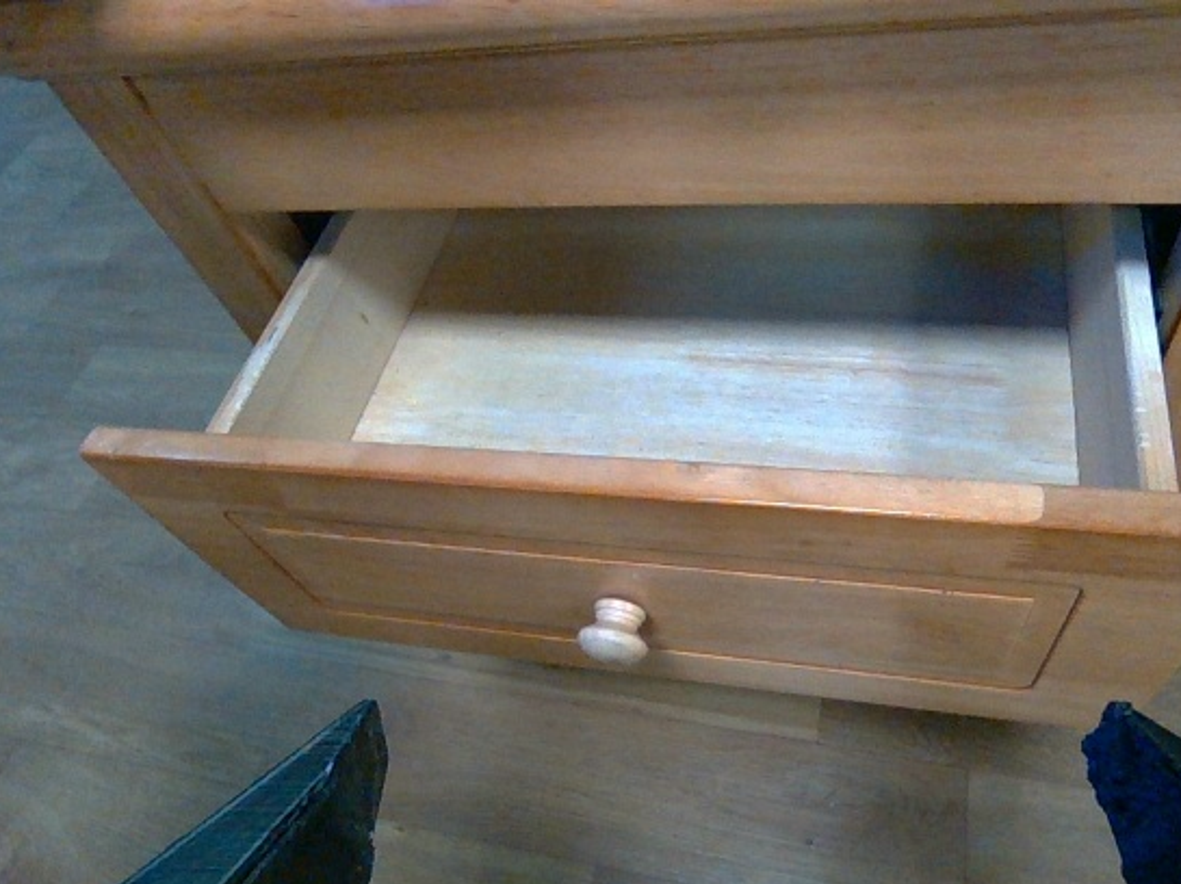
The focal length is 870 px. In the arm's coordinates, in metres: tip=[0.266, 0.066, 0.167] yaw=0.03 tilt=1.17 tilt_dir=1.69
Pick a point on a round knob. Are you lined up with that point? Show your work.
Round knob: at (612, 629)
Spot straight below the gripper: below the picture
Gap right in the picture: about -0.052 m
Gap up in the picture: about 0.108 m
Picture right, in the arm's axes = (cos(yaw), sin(yaw)) = (cos(0.03), sin(0.03)) = (1.000, 0.030)
Picture up, in the arm's axes = (-sin(yaw), cos(yaw)) = (-0.030, 1.000)
Move = gap right * picture right + gap up * picture up = -0.052 * (1.000, 0.030) + 0.108 * (-0.030, 1.000) = (-0.055, 0.106) m
Goal = tip + move = (0.266, 0.066) + (-0.055, 0.106) = (0.211, 0.172) m
Length of the move = sqrt((-0.055)^2 + 0.106^2) = 0.119 m
Lined up (within 0.02 m)? 0.119 >= 0.02, so no
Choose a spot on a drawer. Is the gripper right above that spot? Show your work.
Drawer: at (672, 488)
Spot straight below the gripper: below the picture
Gap right in the picture: about -0.021 m
Gap up in the picture: about 0.114 m
Picture right, in the arm's axes = (cos(yaw), sin(yaw)) = (cos(0.03), sin(0.03)) = (1.000, 0.030)
Picture up, in the arm's axes = (-sin(yaw), cos(yaw)) = (-0.030, 1.000)
Move = gap right * picture right + gap up * picture up = -0.021 * (1.000, 0.030) + 0.114 * (-0.030, 1.000) = (-0.024, 0.113) m
Goal = tip + move = (0.266, 0.066) + (-0.024, 0.113) = (0.242, 0.179) m
Length of the move = sqrt((-0.024)^2 + 0.113^2) = 0.116 m
Lined up (within 0.02 m)? 0.116 >= 0.02, so no
